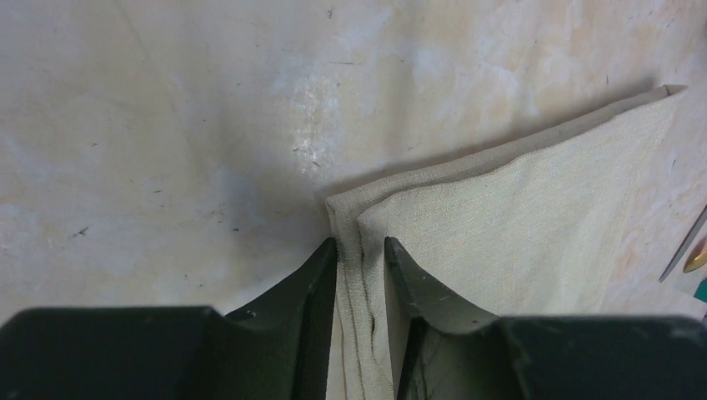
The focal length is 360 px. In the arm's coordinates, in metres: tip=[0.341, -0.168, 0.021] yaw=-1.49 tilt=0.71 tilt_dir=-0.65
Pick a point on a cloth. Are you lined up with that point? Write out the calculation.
Cloth: at (504, 217)
Spot straight below the gripper: (351, 240)
Error right in the picture ~ 0.097 m
Error up in the picture ~ -0.010 m (measured parallel to the ground, though from here the point appears above the landing spot)
Picture right, in the arm's axes = (cos(yaw), sin(yaw)) = (cos(-1.49), sin(-1.49)) = (0.081, -0.997)
Picture up, in the arm's axes = (-sin(yaw), cos(yaw)) = (0.997, 0.081)
Move = error right * picture right + error up * picture up = 0.097 * (0.081, -0.997) + (-0.010) * (0.997, 0.081) = (-0.002, -0.098) m
Target = tip + move = (0.341, -0.168) + (-0.002, -0.098) = (0.339, -0.266) m
Distance to move = sqrt((-0.002)**2 + (-0.098)**2) = 0.098 m
Lined up (within 0.02 m)? 0.098 >= 0.02, so no
